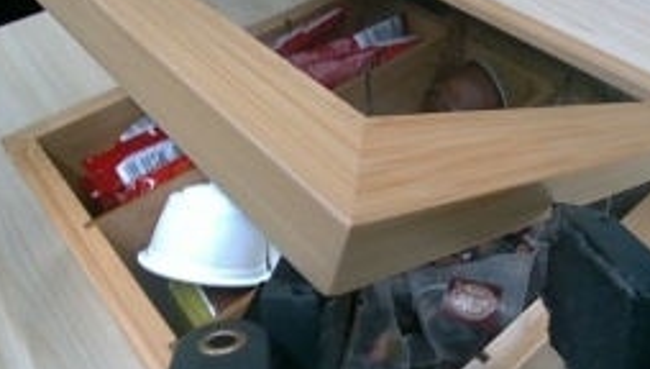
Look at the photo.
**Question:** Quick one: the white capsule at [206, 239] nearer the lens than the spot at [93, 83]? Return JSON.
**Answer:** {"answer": true}

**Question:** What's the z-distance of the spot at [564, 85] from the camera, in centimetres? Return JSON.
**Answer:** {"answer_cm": 26}

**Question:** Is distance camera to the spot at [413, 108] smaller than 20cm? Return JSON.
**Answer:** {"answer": false}

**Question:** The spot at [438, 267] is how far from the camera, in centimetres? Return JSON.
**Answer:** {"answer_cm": 22}

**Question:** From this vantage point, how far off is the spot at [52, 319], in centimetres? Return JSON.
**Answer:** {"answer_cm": 29}

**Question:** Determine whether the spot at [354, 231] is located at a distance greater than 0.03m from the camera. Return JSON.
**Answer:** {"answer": true}

